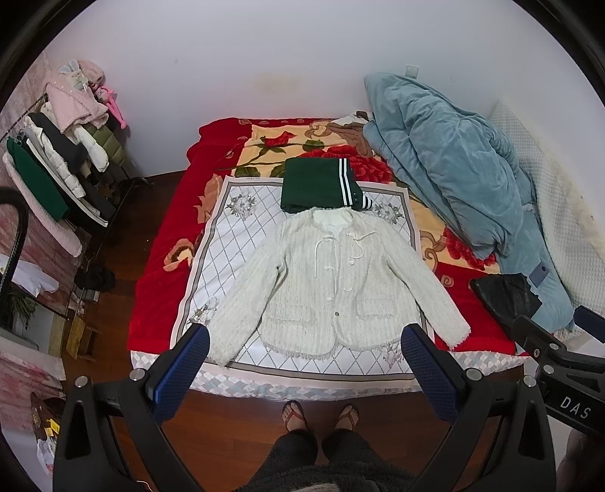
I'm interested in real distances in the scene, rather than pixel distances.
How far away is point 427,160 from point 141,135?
6.129 ft

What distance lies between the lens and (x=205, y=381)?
0.566 metres

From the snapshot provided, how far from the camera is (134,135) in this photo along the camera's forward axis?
4.211 ft

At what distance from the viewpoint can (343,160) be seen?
938 mm

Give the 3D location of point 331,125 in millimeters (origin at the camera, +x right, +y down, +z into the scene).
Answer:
(170, -727, 1258)

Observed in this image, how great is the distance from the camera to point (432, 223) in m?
0.901

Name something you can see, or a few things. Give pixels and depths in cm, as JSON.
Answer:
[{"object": "fuzzy cream-white tweed jacket", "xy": [333, 280], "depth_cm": 76.6}]

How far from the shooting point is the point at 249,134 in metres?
1.229

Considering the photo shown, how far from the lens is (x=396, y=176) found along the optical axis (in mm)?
1031

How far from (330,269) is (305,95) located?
1063 millimetres

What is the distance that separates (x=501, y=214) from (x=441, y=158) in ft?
1.090

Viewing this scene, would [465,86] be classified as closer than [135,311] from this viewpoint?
No

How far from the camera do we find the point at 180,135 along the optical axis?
53.68 inches

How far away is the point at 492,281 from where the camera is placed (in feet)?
2.273

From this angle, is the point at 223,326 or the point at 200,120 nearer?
the point at 223,326

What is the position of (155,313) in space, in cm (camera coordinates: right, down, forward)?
(-50.9, 22.8, 66.4)

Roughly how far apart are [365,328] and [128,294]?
4.677 ft

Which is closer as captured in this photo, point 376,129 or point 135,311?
point 135,311
